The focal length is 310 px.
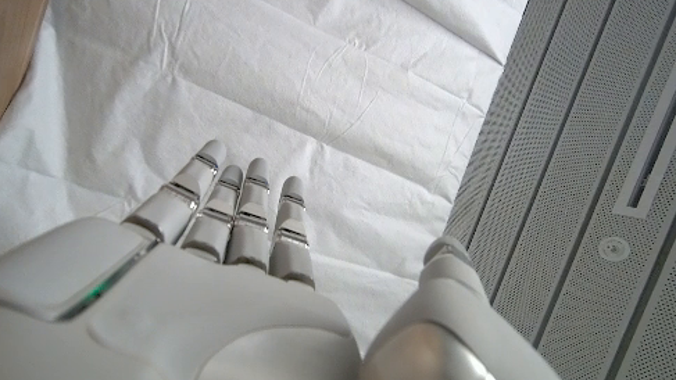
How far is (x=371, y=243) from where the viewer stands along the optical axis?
71.2cm

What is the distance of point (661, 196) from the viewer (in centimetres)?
107.7

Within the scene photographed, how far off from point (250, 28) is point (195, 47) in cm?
10.6

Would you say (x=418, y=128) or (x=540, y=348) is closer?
(x=418, y=128)

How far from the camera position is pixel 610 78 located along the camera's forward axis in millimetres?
1303

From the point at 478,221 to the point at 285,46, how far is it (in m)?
1.289

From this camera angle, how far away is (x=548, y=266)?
4.110 ft

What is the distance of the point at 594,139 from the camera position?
50.07 inches

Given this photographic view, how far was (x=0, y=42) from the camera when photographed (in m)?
0.341

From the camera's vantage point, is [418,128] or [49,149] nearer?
[49,149]

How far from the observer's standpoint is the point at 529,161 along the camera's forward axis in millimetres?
1446

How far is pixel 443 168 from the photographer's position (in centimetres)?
76.3

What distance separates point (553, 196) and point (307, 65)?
1.165m

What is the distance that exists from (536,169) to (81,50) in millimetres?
1565

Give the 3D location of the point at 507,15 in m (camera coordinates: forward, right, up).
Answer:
(0.767, 0.377, 0.367)

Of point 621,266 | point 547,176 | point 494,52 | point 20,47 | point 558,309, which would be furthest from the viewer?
point 547,176

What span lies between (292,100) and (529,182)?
121.2 centimetres

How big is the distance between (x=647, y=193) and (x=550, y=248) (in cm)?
30.5

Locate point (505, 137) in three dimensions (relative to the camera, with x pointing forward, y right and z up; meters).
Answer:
(1.575, 0.769, 0.226)

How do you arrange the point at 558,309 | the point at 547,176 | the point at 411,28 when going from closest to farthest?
the point at 411,28
the point at 558,309
the point at 547,176

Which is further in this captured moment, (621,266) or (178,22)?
(621,266)

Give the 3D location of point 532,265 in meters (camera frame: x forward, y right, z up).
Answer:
(1.297, 0.727, -0.269)

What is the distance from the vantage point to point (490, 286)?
1.398m
